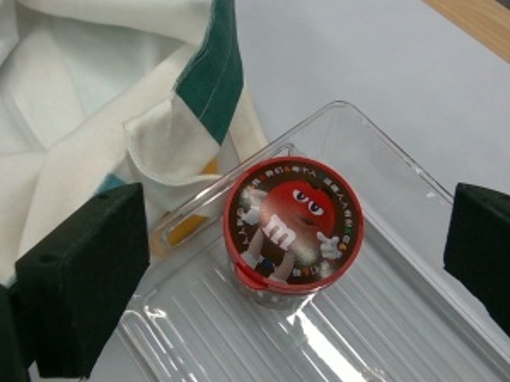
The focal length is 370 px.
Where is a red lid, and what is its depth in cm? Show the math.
Position in the image: (292, 214)
Opposite edges: (224, 225), (362, 225)
Span in the image = 362 - 224 = 138 px
Physical span ≈ 6.2 cm
Distance = focal length * physical span / span in the image = 370 * 6.2 / 138 = 16.6 cm
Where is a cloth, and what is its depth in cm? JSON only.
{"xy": [74, 77], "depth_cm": 29.0}
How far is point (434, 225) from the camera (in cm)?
25.4
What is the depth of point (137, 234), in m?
0.091
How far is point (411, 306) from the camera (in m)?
0.229
